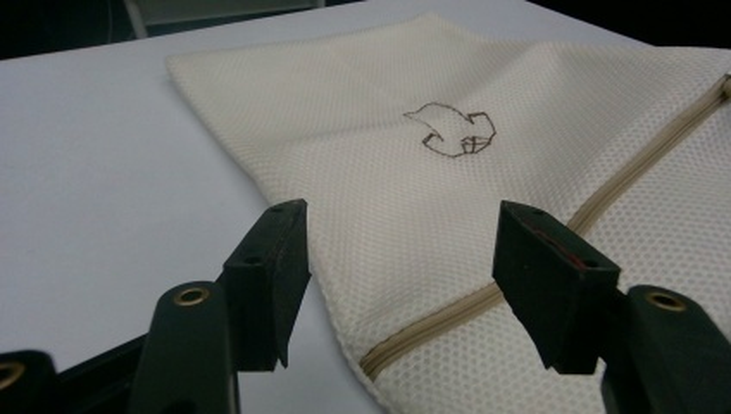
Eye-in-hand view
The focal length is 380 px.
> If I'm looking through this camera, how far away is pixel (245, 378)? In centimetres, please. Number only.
15.3
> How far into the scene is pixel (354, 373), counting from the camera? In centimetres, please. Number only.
15.6
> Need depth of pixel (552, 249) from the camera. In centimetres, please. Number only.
7.6
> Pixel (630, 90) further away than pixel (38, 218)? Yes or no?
Yes
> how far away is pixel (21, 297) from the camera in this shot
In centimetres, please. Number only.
16.9
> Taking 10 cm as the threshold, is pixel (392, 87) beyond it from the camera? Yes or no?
Yes
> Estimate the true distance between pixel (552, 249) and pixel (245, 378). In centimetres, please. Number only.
13.1
